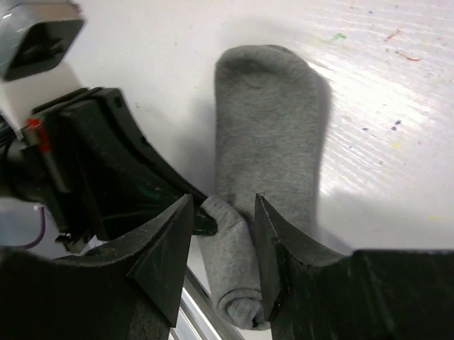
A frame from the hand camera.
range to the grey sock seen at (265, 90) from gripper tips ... 0.094 m
